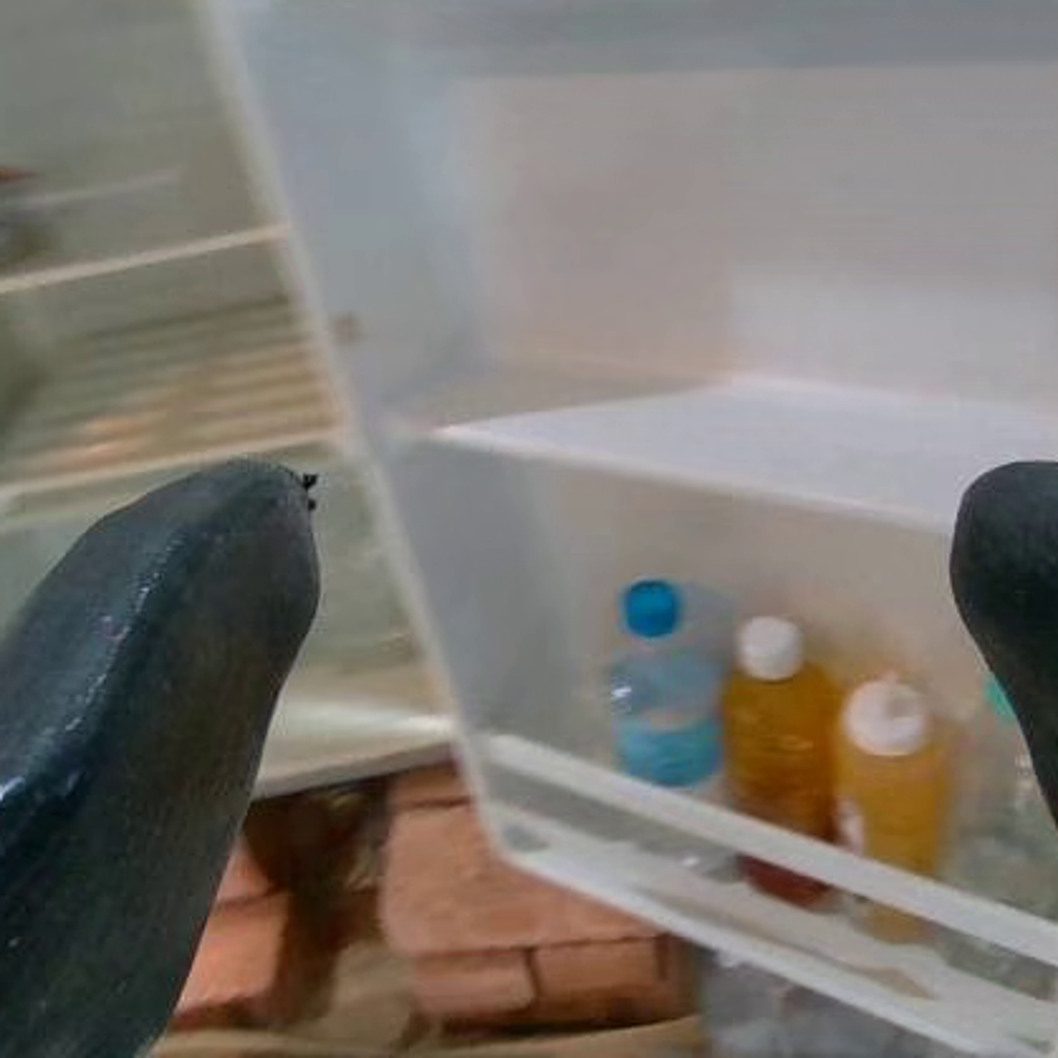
[INFO] the blue-capped bottle near <662, 677> measured width (centimetres): 6
[INFO] sensor-to-cap near <768, 642> distance (centimetres): 52
[INFO] the cap near <768, 642> width estimate (centimetres): 3
[INFO] point-to-point distance the blue-capped bottle near <662, 677>–the cap near <768, 642> (centimetres): 7
